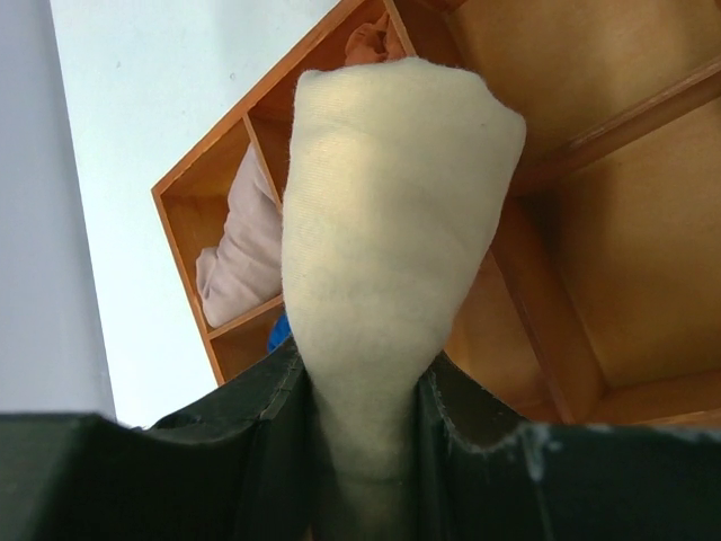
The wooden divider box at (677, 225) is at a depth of 0.164 metres.
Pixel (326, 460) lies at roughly 0.101 metres from the camera.
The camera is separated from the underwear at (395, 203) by 0.095 metres.
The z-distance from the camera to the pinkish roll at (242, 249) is 0.245 metres.
